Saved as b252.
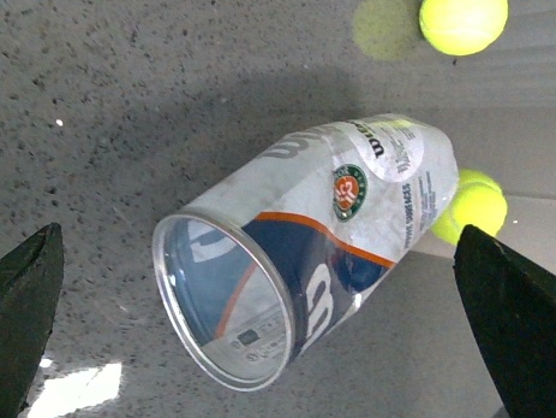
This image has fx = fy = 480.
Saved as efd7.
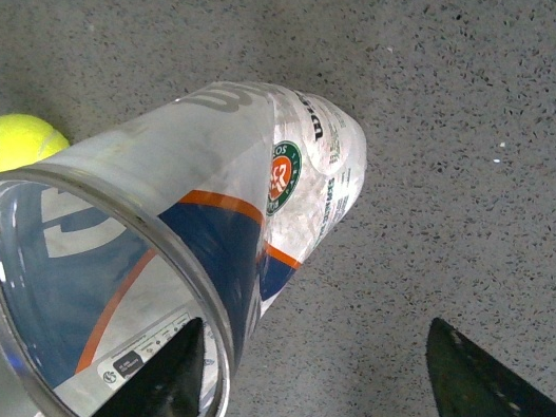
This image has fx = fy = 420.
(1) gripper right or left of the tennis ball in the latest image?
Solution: right
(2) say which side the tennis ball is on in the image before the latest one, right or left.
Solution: right
